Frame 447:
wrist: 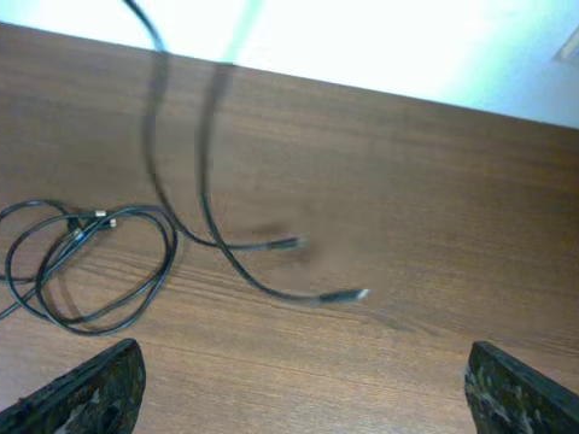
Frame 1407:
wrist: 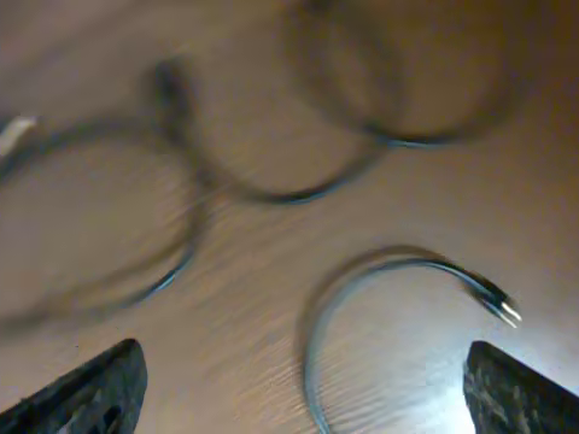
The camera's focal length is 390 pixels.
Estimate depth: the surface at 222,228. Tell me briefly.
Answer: I'd estimate 26.0 cm.
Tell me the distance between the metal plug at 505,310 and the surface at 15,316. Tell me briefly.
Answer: roughly 32.3 cm
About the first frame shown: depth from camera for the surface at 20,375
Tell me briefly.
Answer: About 45.8 cm.
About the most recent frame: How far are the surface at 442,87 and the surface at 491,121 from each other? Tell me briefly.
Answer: Looks like 4.1 cm.
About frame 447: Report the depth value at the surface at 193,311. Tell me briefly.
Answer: I'd estimate 50.4 cm.
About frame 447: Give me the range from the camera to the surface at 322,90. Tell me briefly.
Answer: About 70.0 cm.
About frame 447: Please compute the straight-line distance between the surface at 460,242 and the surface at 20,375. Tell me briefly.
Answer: Straight line: 59.4 cm.
